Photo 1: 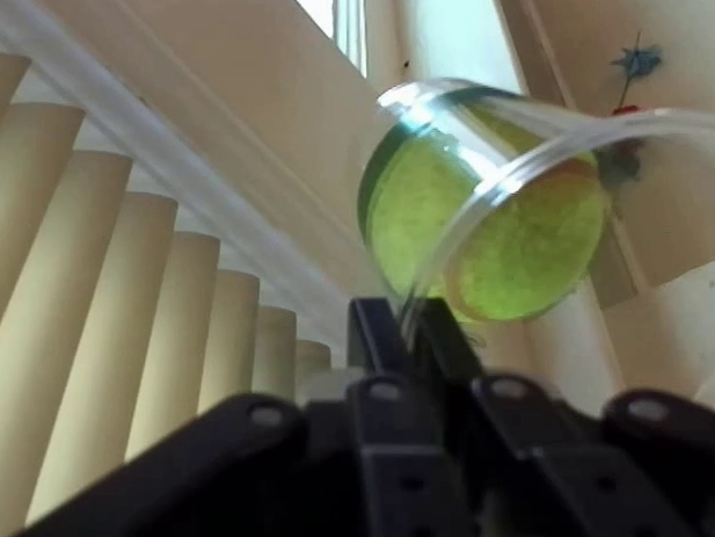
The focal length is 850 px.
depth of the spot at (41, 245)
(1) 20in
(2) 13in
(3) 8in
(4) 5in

(3) 8in

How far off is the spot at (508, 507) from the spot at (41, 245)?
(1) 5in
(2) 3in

(1) 5in

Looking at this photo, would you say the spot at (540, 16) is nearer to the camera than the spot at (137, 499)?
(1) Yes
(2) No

(2) No

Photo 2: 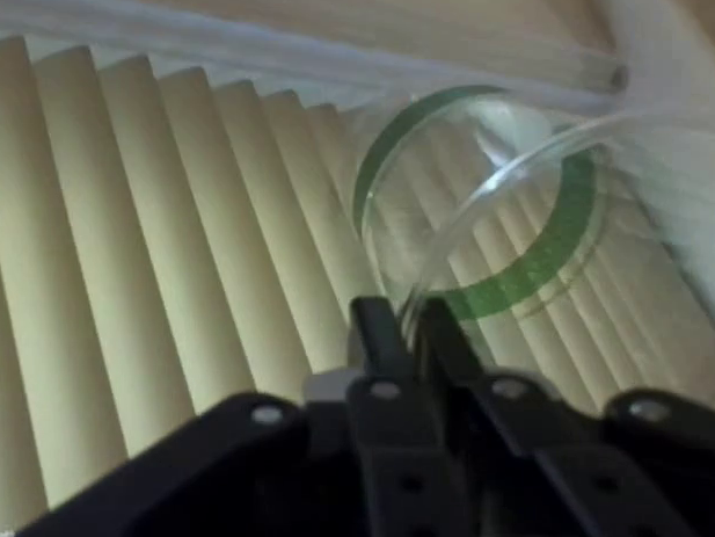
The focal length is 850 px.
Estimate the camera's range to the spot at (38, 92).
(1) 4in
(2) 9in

(2) 9in

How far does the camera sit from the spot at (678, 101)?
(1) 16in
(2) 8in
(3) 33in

(1) 16in

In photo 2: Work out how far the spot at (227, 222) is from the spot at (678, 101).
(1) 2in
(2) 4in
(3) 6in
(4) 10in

(4) 10in

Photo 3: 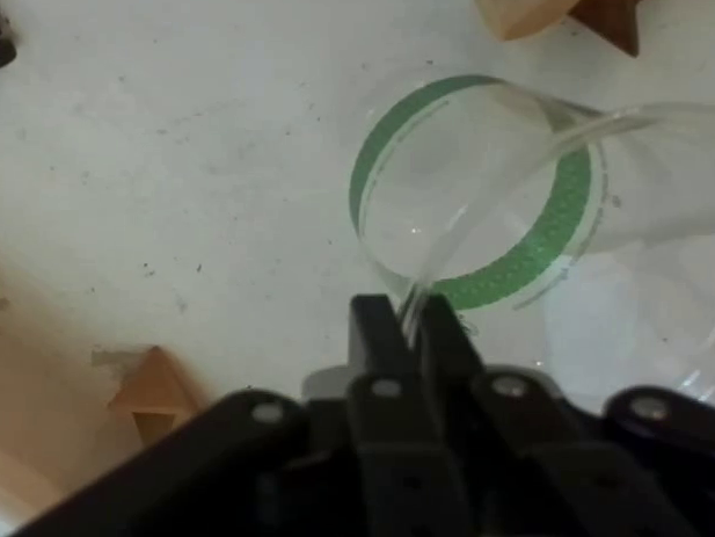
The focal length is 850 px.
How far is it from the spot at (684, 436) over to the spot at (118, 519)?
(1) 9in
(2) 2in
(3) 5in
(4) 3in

(4) 3in

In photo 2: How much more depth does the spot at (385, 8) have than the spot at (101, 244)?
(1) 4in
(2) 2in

(1) 4in

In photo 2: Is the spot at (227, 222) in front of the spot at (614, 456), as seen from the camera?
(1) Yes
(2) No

(2) No

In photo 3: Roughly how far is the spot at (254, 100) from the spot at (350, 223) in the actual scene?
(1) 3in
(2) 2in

(2) 2in

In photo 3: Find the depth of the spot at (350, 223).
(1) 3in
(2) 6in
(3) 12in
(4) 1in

(3) 12in

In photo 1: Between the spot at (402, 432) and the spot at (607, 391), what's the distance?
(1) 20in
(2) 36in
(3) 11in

(3) 11in

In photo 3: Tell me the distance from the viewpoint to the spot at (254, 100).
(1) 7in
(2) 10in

(2) 10in

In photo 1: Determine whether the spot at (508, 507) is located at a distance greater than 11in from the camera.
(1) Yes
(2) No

(2) No

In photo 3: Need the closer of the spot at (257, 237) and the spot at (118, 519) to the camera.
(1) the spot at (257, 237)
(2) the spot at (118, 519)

(2) the spot at (118, 519)

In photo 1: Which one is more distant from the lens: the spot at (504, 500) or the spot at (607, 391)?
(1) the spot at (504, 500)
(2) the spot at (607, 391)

(2) the spot at (607, 391)

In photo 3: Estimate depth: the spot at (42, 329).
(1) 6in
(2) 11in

(2) 11in

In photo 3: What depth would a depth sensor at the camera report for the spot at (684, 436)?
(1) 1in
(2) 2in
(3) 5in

(3) 5in

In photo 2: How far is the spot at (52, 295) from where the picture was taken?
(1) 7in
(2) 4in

(1) 7in

